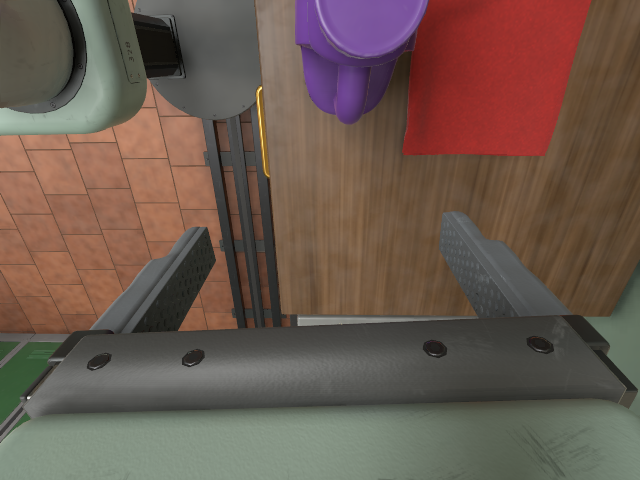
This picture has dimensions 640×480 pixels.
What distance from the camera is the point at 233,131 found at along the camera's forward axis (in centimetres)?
132.2

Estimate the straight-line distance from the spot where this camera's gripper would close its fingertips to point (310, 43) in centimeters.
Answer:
14.4

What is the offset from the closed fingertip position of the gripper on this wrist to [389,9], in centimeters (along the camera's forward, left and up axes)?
(0.0, -3.2, 11.1)

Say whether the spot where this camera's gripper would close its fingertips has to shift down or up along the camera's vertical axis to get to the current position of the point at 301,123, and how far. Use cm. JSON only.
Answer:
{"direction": "up", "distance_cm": 16.0}

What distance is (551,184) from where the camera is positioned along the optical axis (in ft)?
1.631

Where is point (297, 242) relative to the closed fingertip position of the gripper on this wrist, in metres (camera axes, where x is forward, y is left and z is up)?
(0.392, 0.039, -0.005)

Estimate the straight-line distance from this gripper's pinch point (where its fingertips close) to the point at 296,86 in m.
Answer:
0.345

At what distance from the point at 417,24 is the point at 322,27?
0.047 metres

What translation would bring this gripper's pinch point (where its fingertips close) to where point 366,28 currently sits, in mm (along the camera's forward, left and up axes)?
(4, -21, 104)

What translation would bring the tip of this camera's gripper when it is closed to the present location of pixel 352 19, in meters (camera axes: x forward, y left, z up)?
(0.002, -0.014, 0.108)

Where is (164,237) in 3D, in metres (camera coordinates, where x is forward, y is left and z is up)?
(1.593, 0.737, 0.012)

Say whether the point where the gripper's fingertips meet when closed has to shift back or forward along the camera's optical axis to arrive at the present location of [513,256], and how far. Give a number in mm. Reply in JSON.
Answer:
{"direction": "back", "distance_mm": 46}

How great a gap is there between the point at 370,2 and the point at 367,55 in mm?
22

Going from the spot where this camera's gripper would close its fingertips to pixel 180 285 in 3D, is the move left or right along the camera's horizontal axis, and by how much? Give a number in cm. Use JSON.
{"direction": "left", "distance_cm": 5.6}

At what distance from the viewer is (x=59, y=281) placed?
1734mm

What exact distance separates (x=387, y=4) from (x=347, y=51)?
1.07 inches

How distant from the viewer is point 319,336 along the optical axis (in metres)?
0.074

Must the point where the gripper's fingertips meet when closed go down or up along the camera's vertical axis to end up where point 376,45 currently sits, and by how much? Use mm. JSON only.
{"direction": "up", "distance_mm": 98}

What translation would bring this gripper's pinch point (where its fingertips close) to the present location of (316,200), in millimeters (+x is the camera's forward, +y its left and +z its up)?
(355, 7, 60)

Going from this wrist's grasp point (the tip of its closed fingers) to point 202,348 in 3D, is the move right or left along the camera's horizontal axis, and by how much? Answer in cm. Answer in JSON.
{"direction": "left", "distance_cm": 2.8}
